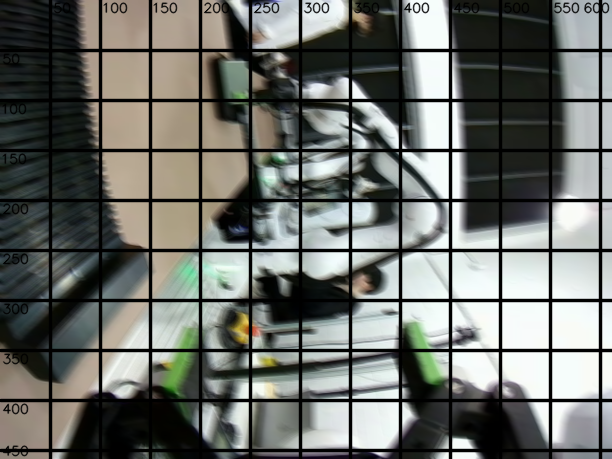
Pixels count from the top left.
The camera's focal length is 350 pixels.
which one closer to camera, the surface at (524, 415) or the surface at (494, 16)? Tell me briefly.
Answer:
The surface at (524, 415), it seems.
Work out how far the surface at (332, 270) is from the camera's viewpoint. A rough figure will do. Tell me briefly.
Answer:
1.0 m or so.
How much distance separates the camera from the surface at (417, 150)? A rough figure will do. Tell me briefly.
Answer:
Estimated at 4.8 m.
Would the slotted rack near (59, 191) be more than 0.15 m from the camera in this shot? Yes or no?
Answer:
yes
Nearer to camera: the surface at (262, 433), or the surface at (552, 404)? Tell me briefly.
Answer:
Going with the surface at (262, 433).
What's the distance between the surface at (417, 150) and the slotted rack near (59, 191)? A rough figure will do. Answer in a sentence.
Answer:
My estimate is 5.0 m.
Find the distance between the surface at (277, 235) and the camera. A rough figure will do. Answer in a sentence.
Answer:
It's roughly 2.3 m from the lens.
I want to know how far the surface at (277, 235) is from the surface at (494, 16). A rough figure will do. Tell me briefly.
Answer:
4.8 m or so.
